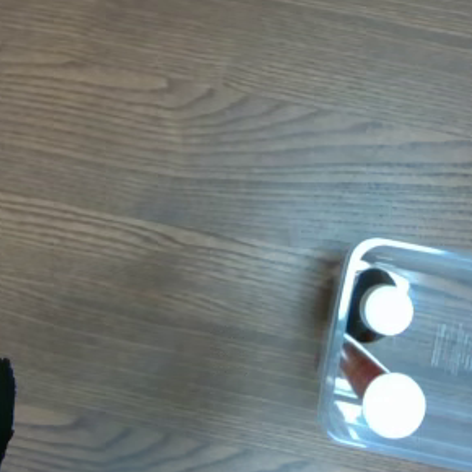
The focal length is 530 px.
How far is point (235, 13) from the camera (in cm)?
46.1
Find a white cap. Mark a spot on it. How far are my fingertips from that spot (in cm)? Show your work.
Where the fingertips would meet: at (259, 388), depth ~ 9.5 cm
White cap: at (394, 397), depth ~ 28.7 cm
Forward = object depth - fingertip depth = 28.7 - 9.5 = 19.2 cm
Right of the fingertips ~ 7.1 cm
Down from the fingertips ~ 7.3 cm
Straight-line distance = sqrt(forward**2 + right**2 + down**2) = sqrt(19.2**2 + 7.1**2 + 7.3**2) = 21.7 cm
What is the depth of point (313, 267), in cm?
43.4
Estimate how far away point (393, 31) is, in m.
0.465
